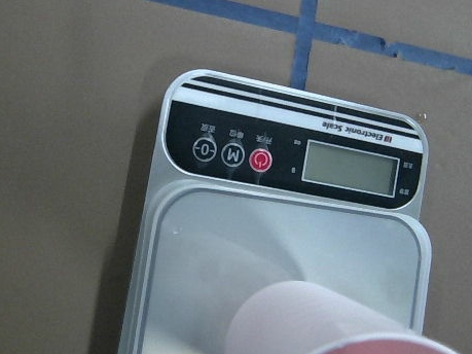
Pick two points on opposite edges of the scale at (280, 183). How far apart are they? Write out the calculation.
True size ≈ 14.8 cm
Edge pixels: (139, 233), (427, 286)
Size in pixels = √((427 - 139)² + (286 - 233)²) = 293 px
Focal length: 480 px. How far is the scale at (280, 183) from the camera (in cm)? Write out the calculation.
Depth = focal length · true size / size in pixels = 480 · 14.8 / 293 = 24.2 cm
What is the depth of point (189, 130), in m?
0.23
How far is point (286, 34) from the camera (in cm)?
26.1
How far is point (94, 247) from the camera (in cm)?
23.4
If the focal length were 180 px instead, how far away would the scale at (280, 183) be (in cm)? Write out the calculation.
Depth = focal length · true size / size in pixels = 180 · 14.8 / 293 = 9.1 cm
